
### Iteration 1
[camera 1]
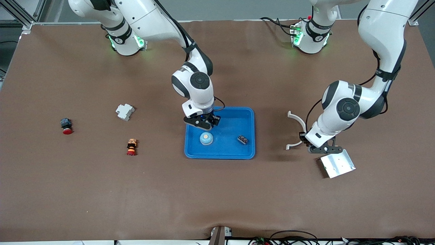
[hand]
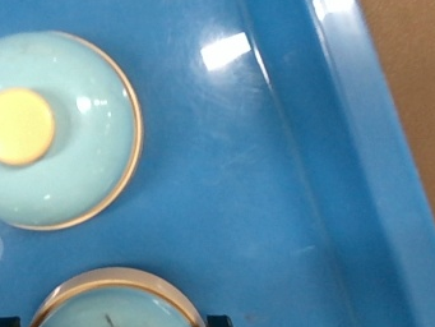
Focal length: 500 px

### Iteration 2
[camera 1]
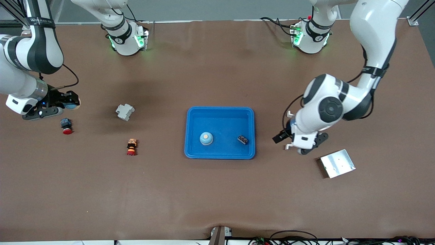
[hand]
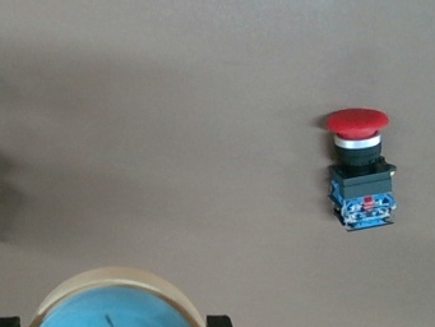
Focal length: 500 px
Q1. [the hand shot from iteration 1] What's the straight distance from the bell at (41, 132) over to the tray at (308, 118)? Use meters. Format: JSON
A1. {"answer_m": 0.084}

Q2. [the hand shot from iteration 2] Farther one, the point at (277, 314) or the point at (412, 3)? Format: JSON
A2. {"answer": "point at (277, 314)"}

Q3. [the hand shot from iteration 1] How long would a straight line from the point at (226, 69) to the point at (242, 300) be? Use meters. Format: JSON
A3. {"answer_m": 0.080}

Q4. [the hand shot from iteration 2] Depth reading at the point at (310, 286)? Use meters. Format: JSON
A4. {"answer_m": 0.398}

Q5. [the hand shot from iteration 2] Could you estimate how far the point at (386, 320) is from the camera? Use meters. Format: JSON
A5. {"answer_m": 0.413}

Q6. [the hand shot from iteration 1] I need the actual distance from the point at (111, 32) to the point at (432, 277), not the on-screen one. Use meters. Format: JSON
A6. {"answer_m": 0.126}

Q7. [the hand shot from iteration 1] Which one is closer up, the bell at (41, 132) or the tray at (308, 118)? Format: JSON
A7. {"answer": "bell"}

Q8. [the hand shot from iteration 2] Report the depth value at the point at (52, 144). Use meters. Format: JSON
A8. {"answer_m": 0.341}

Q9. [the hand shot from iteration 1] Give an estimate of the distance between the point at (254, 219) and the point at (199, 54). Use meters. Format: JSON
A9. {"answer_m": 0.060}

